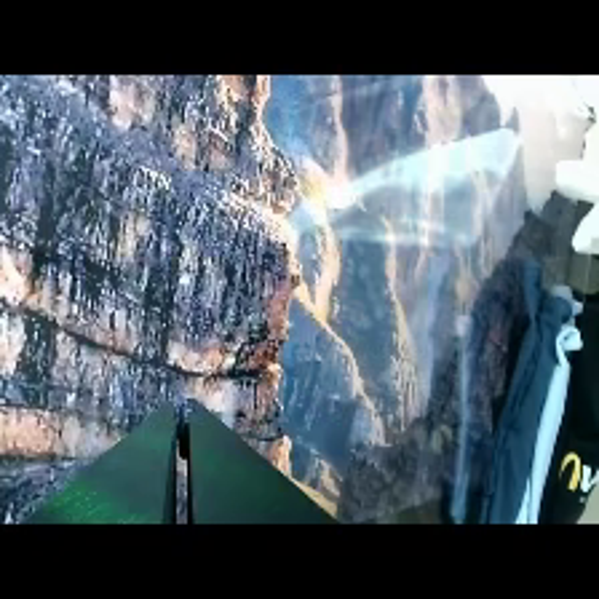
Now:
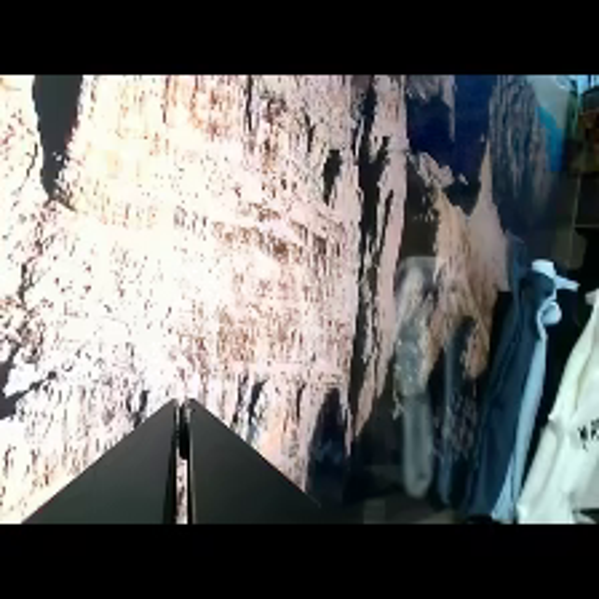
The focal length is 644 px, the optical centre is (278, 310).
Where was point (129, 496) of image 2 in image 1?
on the gripper
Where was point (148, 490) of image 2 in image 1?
on the gripper
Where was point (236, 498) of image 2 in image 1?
on the gripper
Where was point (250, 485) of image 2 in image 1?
on the gripper
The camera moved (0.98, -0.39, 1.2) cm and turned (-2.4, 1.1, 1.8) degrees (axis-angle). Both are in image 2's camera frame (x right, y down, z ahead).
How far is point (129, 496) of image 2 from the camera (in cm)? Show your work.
Match in image 1: it moves with the camera, so can't triangulate
Depth: about 10.6 cm
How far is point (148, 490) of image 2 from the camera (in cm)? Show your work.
Match in image 1: it moves with the camera, so can't triangulate
Depth: about 10.9 cm
